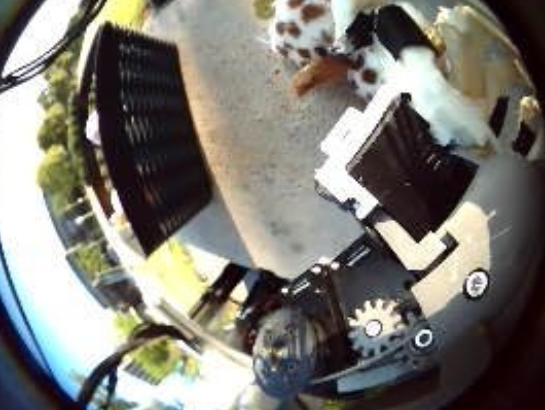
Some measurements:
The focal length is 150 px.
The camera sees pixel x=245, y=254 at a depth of thirty-two centimetres.
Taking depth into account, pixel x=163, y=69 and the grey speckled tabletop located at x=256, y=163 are twenty centimetres apart.
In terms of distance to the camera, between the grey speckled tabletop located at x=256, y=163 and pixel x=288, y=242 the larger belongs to pixel x=288, y=242.
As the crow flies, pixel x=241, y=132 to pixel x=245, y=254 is twenty-four centimetres.
